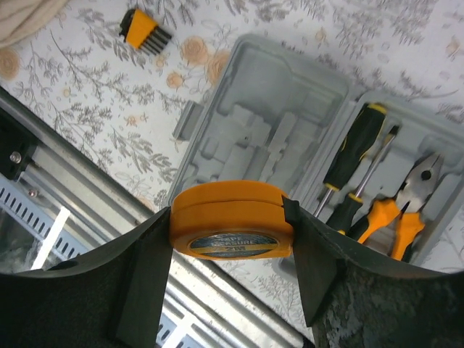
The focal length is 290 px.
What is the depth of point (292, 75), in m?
0.282
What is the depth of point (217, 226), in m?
0.110
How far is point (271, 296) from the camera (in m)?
0.320
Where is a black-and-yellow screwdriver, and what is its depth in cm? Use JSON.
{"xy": [366, 127], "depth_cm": 25.0}
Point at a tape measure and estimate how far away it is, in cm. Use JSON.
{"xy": [222, 220], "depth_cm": 11.0}
